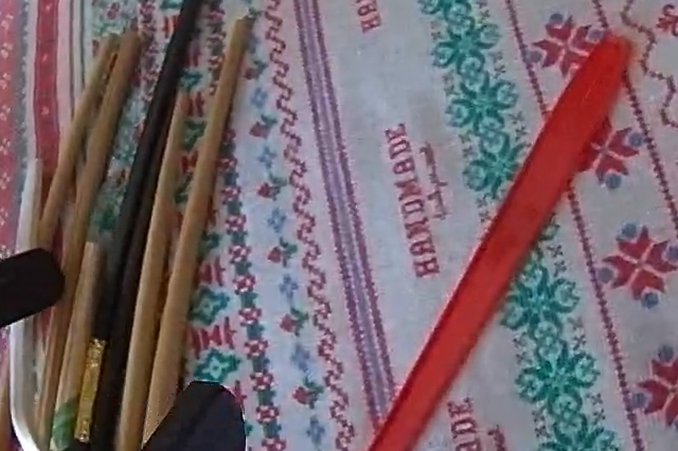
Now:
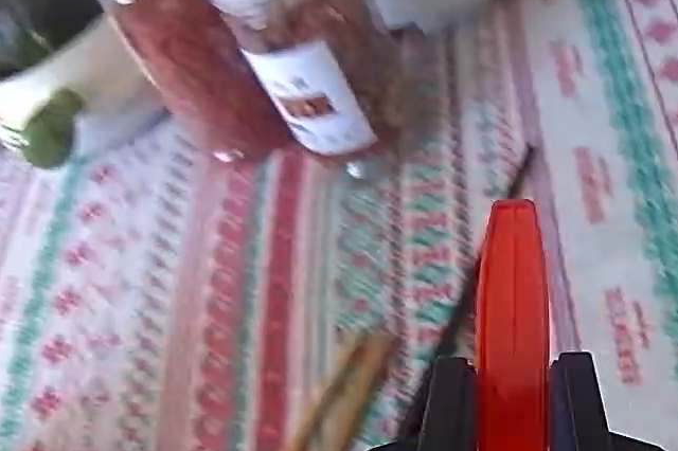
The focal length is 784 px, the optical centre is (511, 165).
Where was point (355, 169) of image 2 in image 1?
out of view
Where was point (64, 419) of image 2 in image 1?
out of view
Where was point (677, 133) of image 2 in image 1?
out of view
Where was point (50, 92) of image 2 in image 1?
out of view
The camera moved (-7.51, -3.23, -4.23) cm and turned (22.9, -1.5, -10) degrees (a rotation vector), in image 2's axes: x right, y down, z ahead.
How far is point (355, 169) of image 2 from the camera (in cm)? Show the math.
Match in image 1: out of view, so can't triangulate
Depth: about 35.7 cm
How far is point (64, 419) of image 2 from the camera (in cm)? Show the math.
Match in image 1: out of view, so can't triangulate
Depth: about 30.0 cm
